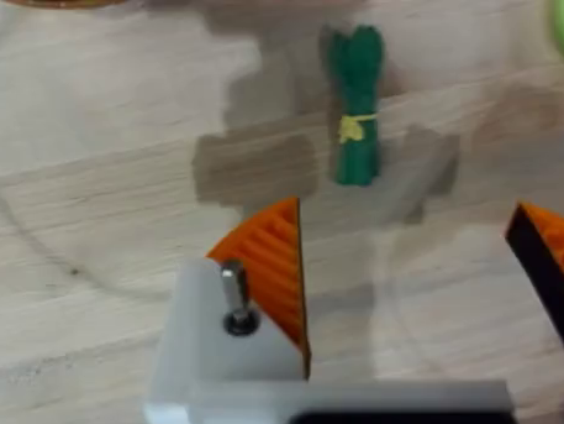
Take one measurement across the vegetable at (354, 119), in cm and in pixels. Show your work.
Actual span ≈ 9.7 cm
Edge pixels: (354, 27), (354, 184)
Span in pixels = 184 − 27 = 157 px
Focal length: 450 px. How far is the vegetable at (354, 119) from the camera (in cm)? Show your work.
Depth = focal length × actual span / span in pixels = 450 × 9.7 / 157 = 27.8 cm
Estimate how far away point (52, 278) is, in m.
0.303
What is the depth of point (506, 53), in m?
0.314
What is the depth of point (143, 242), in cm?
30.6
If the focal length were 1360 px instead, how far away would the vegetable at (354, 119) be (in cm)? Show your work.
Depth = focal length × actual span / span in pixels = 1360 × 9.7 / 157 = 84.0 cm
